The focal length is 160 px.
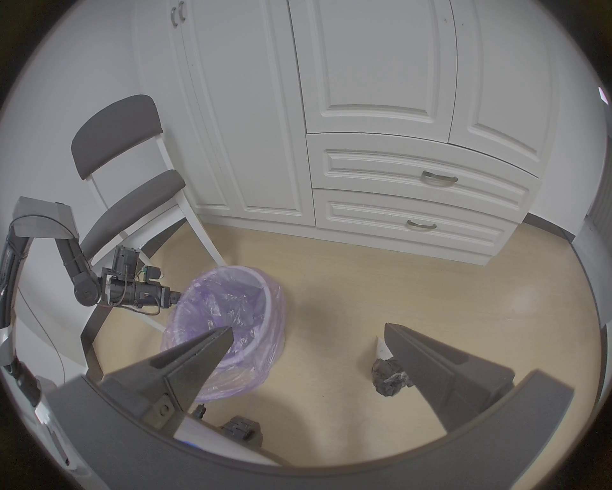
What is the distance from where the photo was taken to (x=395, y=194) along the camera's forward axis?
466 millimetres

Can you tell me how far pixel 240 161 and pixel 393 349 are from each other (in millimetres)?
694

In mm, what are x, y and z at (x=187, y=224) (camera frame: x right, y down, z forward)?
(-842, -150, 1014)

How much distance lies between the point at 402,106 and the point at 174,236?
133.0cm

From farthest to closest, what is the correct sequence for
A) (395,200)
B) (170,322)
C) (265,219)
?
1. (265,219)
2. (395,200)
3. (170,322)

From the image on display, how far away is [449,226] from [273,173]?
0.658 metres

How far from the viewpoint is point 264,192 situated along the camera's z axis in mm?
649

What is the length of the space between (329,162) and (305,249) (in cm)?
37.6

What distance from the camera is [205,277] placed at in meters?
0.365

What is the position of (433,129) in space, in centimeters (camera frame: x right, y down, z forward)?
(32.9, -29.8, 29.9)

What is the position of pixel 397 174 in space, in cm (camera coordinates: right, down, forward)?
(27.1, -20.8, 42.3)

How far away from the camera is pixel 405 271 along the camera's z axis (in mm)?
574

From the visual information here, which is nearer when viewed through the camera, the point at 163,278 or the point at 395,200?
the point at 395,200

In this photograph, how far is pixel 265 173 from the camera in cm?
57.8

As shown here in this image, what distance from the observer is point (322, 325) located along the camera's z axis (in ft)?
1.588

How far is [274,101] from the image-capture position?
0.380 metres

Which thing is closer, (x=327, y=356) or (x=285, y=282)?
(x=327, y=356)

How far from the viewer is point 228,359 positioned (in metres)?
0.232

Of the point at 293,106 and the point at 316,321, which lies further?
the point at 316,321

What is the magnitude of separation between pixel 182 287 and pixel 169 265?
231 millimetres

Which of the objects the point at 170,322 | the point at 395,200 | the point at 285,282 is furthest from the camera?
the point at 285,282

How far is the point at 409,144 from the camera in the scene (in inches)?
13.75

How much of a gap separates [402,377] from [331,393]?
0.209 metres
